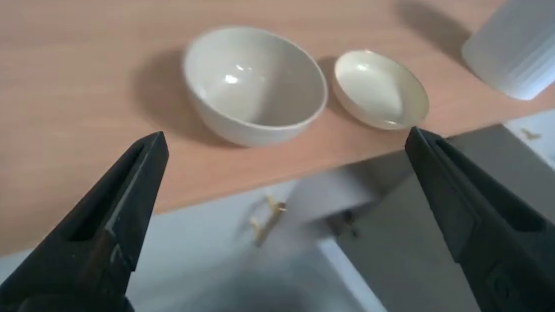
I'd like to know which is nearer the camera: the ribbed white canister at (533, 27) or the surface at (198, 172).
[A] the surface at (198, 172) [B] the ribbed white canister at (533, 27)
A
I'd like to know which is nearer the camera: the surface at (465, 54) or the surface at (382, 245).
[A] the surface at (465, 54) [B] the surface at (382, 245)
A
I'd like to know which is nearer the camera: the surface at (264, 215) or the surface at (305, 169).
[A] the surface at (305, 169) [B] the surface at (264, 215)
A
I'd like to know which is nearer the camera: the surface at (475, 44) or the surface at (70, 11).
[A] the surface at (475, 44) [B] the surface at (70, 11)
B
Find the real distance, not the image one, between the ribbed white canister at (533, 27) and the surface at (70, 11).
[A] 62.7 centimeters [B] 14.8 centimeters [C] 30.5 centimeters [D] 7.2 centimeters
A
